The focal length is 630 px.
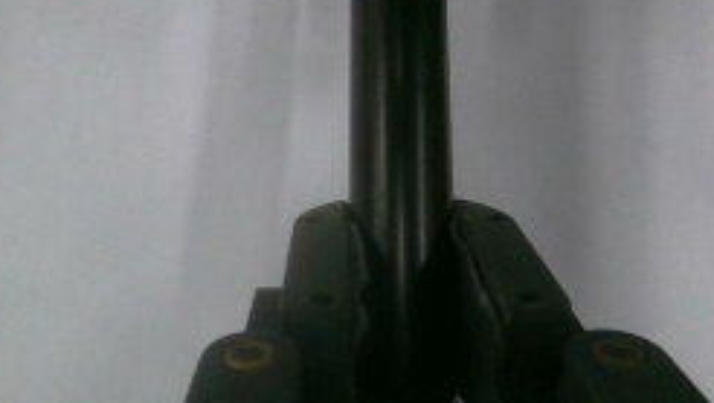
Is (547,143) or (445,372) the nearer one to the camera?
(445,372)

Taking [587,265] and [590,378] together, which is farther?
[587,265]

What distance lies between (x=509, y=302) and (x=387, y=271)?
0.017 meters

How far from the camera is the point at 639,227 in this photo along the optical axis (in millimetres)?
155

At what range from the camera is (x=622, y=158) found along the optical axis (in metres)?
0.158

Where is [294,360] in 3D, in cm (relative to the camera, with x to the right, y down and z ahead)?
(-0.7, 1.7, 6.8)

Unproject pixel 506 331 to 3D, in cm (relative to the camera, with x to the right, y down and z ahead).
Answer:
(1.7, 1.5, 7.0)

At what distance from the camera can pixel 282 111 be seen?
0.147 meters

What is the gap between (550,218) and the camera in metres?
0.151

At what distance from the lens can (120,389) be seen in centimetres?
12.6

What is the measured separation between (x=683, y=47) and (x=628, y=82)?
2.0cm

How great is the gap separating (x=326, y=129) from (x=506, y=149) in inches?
1.73

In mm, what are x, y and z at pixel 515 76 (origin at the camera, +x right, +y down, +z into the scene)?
(39, -31, 159)

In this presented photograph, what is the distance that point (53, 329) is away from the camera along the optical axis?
12.7 centimetres

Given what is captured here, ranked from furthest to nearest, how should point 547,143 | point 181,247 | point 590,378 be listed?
1. point 547,143
2. point 181,247
3. point 590,378

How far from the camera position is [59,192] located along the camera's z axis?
0.438ft

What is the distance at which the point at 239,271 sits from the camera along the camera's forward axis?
136mm

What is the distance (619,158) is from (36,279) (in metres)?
0.138

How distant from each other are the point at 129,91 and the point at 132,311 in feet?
0.163

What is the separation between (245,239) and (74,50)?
0.191ft

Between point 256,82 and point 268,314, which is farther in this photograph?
point 256,82

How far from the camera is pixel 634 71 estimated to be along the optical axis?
16.5 cm

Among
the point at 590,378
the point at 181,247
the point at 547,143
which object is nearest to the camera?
the point at 590,378
